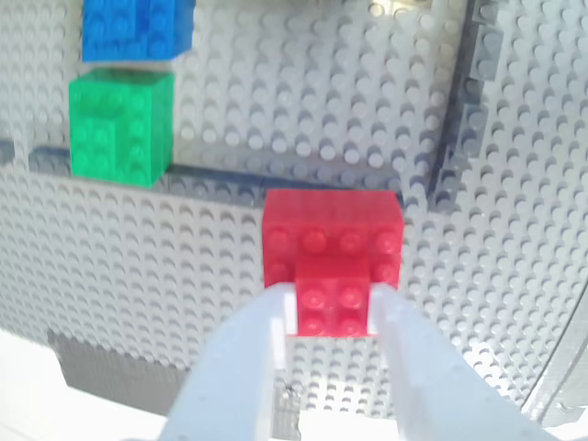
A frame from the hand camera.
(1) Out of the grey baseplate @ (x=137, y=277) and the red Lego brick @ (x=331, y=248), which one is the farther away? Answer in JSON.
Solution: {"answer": "grey baseplate"}
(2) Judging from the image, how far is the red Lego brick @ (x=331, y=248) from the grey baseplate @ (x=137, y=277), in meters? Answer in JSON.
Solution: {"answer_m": 0.113}
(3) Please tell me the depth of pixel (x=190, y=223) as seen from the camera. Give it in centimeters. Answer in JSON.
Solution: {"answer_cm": 18.5}
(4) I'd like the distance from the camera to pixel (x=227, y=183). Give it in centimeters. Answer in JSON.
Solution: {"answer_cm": 16.5}
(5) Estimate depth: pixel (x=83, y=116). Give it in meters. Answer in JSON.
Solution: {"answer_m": 0.135}
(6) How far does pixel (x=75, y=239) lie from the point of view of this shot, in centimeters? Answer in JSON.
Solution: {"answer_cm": 19.3}
